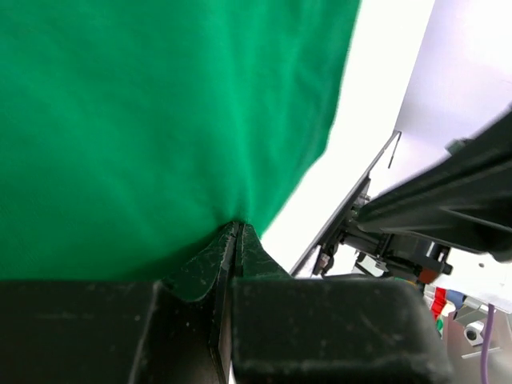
- Is the green cloth near (162,120) on the left or right of the gripper as seen in the photo?
= left
